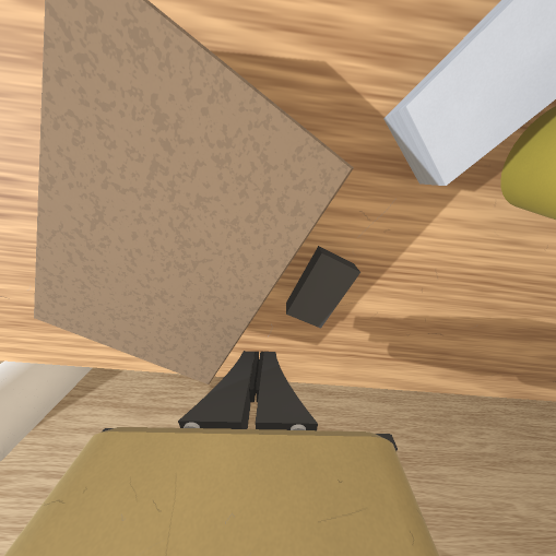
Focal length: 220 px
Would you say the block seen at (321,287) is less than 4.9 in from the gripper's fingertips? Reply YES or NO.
YES.
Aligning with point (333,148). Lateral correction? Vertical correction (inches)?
Right: 1.6 in; up: 3.9 in.
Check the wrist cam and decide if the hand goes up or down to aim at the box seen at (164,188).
Up.
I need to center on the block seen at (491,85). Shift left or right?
Right.
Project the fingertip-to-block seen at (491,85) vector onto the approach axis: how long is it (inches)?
1.3 in.
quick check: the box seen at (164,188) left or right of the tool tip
Left.
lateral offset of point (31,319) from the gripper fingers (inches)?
Left: 7.6 in.
